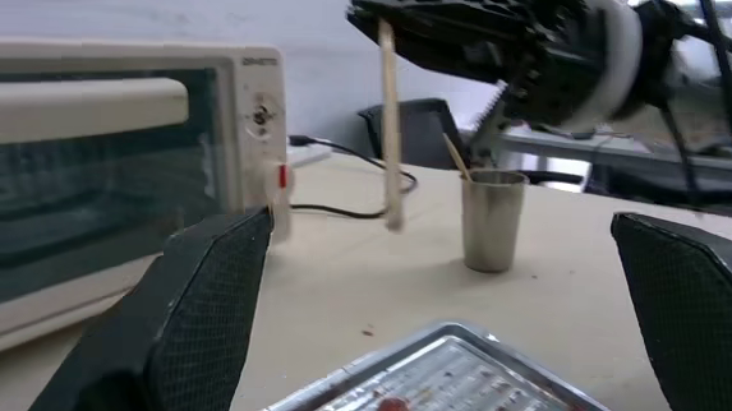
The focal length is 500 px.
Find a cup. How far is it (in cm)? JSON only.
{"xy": [492, 194], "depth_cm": 44.4}
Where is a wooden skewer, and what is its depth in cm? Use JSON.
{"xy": [390, 127], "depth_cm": 18.9}
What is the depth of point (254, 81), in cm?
39.2
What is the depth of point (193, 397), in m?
0.065
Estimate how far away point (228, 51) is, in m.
0.362
